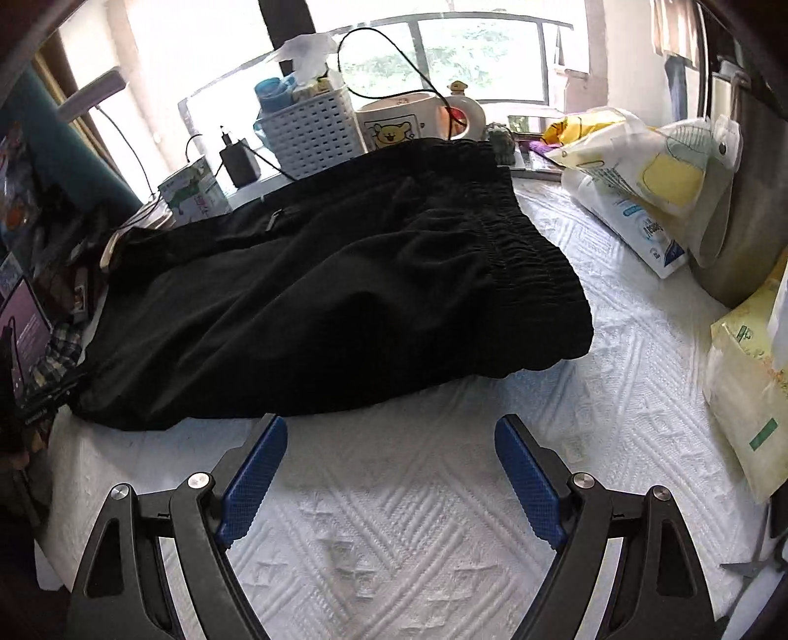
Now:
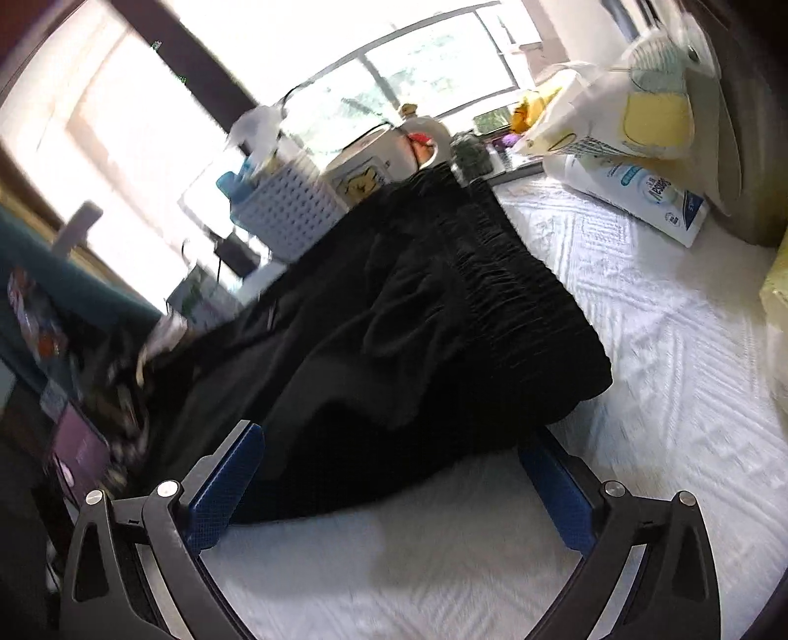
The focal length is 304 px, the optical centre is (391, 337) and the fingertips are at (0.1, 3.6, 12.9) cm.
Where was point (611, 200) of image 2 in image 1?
[609, 223]
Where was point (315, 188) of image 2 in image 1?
[348, 122]
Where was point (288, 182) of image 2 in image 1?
[326, 109]
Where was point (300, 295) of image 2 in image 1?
[308, 209]
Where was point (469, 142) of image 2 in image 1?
[505, 134]
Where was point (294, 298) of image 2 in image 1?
[301, 210]
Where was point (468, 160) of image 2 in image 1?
[496, 147]
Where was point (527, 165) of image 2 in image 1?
[545, 171]
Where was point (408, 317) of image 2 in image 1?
[442, 247]
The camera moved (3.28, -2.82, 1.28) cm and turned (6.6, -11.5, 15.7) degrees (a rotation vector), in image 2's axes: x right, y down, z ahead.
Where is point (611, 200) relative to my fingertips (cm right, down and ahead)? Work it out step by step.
In image 1: (609, 223)
Lens distortion: large, but it has little effect on this depth
Without the rotation = (609, 223) rotated by (-6.6, 11.5, -15.7) degrees = (660, 176)
Parallax in x = 660 - 611 = 49 px
Pixels from centre = 660 - 391 = 269 px
Depth = (focal length * move right - pixels from centre * move ahead) / parallax = (304 * 3.28 - 269 * 1.28) / 49 = (997.12 - 344.32) / 49 = 652.8 / 49 = 13.3 cm
Right of the camera: about 13.3 cm
Down from the camera: about -8.3 cm
From the fingertips = (right, down, depth) - fingertips = (13.3, -8.3, 13.3) - (0.1, 3.6, 12.9) = (13.2, -11.9, 0.4) cm
Between the fingers? no
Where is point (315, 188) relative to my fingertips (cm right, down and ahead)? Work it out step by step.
In image 1: (348, 122)
Lens distortion: too large to triangulate
Depth: about 28.1 cm
Right of the camera: about -7.9 cm
Down from the camera: about -15.4 cm
From the fingertips = (right, down, depth) - fingertips = (-7.9, -15.4, 28.1) - (0.1, 3.6, 12.9) = (-8.0, -19.0, 15.2) cm
Between the fingers? no
